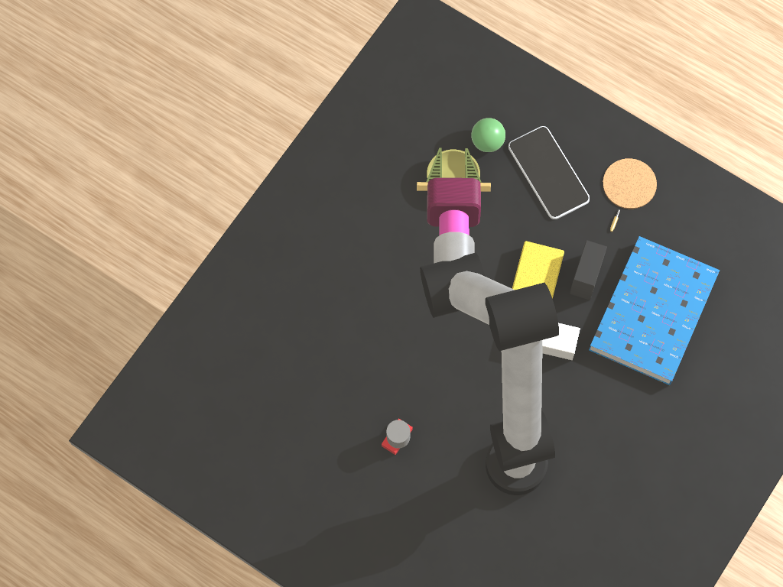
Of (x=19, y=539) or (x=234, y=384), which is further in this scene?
(x=19, y=539)

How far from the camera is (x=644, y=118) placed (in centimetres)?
377.2

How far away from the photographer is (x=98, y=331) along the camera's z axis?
142.86 inches

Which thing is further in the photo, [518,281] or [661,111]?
[661,111]

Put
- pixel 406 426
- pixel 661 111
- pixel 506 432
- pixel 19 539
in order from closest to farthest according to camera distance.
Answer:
1. pixel 506 432
2. pixel 406 426
3. pixel 19 539
4. pixel 661 111

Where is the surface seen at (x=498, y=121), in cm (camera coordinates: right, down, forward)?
(17.8, -28.4, 292.6)

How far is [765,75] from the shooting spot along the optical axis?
380.3 cm

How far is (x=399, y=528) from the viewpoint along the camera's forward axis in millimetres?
2753

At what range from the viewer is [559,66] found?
3813 mm

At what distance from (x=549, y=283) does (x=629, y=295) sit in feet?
0.427

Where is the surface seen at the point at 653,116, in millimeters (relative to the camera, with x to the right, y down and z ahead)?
(559, -378, 3773)

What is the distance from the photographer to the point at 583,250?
9.262 ft

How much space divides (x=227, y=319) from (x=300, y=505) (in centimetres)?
33.1

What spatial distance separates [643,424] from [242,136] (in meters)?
1.317

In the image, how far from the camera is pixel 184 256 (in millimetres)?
3680

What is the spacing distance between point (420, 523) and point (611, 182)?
654 mm

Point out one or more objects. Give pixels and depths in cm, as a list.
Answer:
- cylinder (397,433): 274.9 cm
- phone (548,173): 293.4 cm

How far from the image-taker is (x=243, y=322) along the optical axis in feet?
9.392
